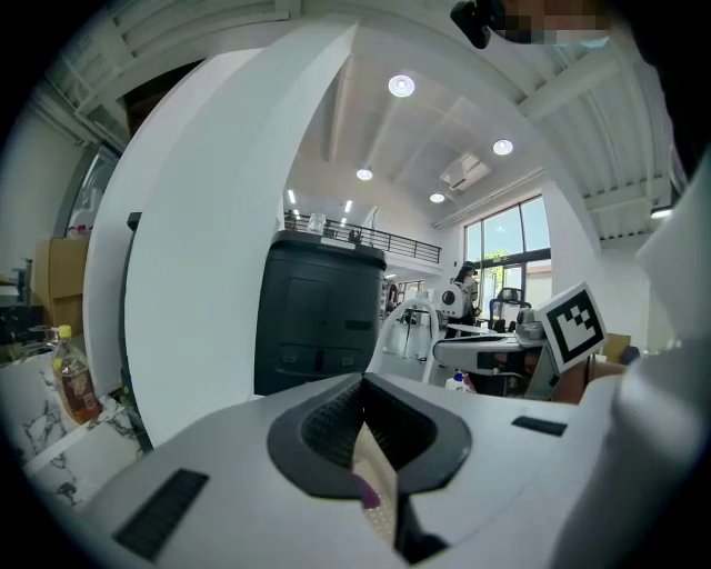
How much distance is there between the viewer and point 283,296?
600 millimetres

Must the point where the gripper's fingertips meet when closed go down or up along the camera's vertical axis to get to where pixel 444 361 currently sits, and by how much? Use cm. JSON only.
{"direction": "down", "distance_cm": 3.9}

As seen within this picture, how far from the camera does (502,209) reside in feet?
13.261

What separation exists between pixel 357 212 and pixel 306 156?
2742 mm

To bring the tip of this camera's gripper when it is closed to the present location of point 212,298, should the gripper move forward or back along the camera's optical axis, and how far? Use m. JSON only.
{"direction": "forward", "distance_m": 0.124}

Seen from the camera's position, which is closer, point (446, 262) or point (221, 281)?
point (221, 281)

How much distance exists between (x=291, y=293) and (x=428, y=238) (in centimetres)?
668.4

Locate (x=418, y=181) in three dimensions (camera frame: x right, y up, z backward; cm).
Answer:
(210.4, 379.5, -517.2)

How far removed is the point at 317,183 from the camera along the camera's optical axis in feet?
17.029

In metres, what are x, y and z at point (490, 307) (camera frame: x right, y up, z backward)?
(1.551, -0.218, -1.678)

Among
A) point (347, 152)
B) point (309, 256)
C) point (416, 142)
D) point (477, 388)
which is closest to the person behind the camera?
point (477, 388)

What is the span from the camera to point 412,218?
6030 mm

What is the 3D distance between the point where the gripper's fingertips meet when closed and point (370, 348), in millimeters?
630

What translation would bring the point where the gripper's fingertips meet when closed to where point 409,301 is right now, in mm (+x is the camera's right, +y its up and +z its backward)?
(96, 27, -226)

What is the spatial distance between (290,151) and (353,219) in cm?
599.4

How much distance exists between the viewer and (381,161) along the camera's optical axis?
184.86 inches

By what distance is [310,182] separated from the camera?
5.147m

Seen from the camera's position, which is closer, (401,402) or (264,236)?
(401,402)

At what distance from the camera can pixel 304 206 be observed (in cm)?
554.8

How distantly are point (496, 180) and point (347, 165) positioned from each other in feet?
15.881

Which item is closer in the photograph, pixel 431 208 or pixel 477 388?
pixel 477 388

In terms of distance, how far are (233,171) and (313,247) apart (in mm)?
400

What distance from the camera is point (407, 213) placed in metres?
5.957

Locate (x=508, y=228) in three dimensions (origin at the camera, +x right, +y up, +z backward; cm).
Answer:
(457.6, 185.4, -397.1)

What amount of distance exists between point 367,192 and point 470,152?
352.5 centimetres

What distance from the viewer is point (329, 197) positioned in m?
5.444

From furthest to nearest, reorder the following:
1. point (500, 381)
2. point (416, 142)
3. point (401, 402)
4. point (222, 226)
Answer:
point (416, 142), point (222, 226), point (500, 381), point (401, 402)
